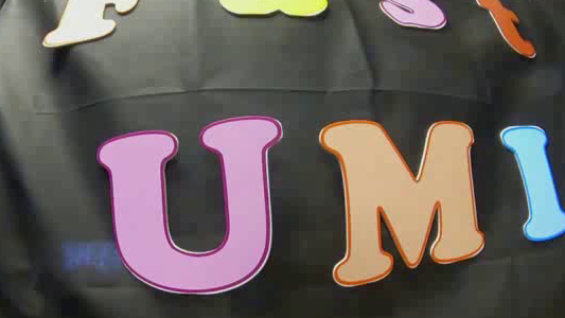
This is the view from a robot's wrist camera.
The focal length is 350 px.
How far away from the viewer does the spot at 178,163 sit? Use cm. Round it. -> 58 cm.
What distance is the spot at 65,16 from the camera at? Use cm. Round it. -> 68 cm.
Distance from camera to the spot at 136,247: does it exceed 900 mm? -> No.
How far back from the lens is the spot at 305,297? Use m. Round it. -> 0.56 m.
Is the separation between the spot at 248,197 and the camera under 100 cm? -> Yes.
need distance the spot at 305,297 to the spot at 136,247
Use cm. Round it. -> 32 cm.
